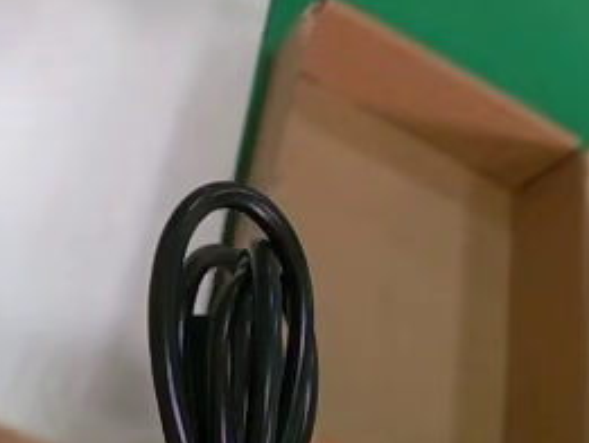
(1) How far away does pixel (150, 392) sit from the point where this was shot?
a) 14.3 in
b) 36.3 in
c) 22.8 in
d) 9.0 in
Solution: a
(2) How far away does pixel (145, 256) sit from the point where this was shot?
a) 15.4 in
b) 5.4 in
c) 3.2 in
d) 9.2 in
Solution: a
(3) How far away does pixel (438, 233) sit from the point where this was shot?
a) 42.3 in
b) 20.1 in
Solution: b
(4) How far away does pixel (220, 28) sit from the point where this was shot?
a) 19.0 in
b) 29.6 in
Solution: a
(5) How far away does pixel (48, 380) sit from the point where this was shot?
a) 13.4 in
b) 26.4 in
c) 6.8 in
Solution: a
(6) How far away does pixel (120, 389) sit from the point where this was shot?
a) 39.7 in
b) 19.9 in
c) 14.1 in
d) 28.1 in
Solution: c
